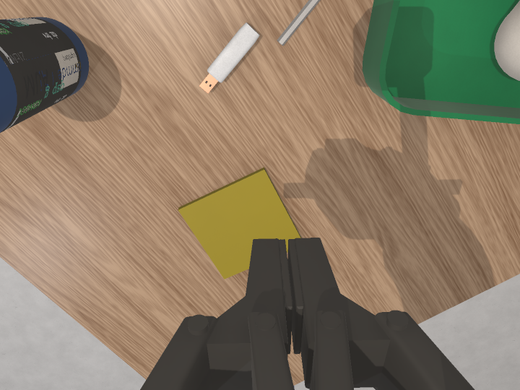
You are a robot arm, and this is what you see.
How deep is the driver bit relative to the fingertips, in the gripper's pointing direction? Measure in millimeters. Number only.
198
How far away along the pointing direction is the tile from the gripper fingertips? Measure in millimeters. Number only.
176
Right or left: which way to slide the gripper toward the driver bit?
right
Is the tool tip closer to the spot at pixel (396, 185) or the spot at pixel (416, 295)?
spot at pixel (396, 185)
